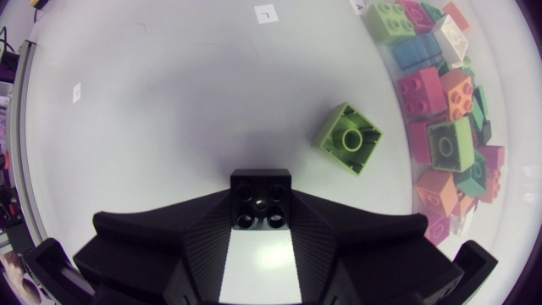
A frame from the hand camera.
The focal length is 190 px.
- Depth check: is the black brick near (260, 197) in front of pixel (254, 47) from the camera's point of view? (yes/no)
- yes
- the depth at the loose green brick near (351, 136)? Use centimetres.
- 11 cm
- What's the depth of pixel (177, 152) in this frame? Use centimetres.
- 12 cm
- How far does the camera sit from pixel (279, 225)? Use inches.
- 4 in
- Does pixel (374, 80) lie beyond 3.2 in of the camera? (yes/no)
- yes
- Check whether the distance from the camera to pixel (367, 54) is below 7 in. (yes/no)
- yes
